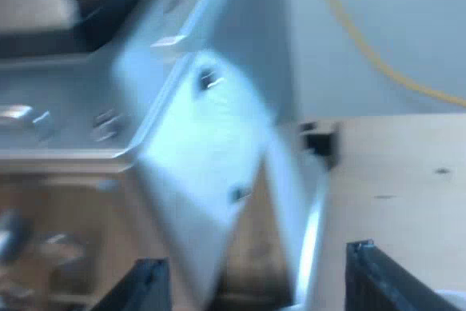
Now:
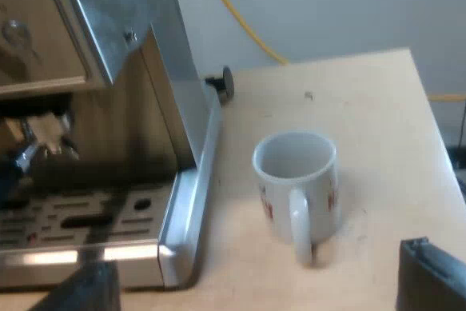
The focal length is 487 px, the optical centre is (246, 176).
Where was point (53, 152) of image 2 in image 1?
hidden
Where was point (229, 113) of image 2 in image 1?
[333, 184]
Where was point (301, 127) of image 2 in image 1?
[434, 225]
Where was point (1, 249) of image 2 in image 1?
out of view
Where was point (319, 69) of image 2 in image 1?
[456, 129]
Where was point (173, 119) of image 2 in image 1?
[276, 249]
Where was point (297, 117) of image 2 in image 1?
[428, 205]
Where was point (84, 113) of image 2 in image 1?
hidden
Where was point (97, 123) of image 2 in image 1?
hidden
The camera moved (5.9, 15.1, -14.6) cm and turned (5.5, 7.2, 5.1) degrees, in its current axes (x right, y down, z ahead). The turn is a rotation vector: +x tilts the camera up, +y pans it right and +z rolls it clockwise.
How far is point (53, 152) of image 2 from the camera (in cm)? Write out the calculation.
In image 1: hidden, so can't triangulate
Estimated depth ≈ 48.1 cm
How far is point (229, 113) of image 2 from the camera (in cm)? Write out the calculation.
In image 1: (333, 184)
Lens distortion: small
Without the rotation = (333, 184) rotated by (-5.5, -7.2, -5.1) degrees = (274, 226)
Parallax in y = 226 − 113 = 113 px
Pixels from centre = 226 − 176 = 50 px
Depth = (focal length × move down − pixels from centre × move ahead) / parallax = (487 × 15.1 − 50 × (-14.6)) / 113 = (7353.7 − (-730)) / 113 = 8083.7 / 113 = 71.5 cm
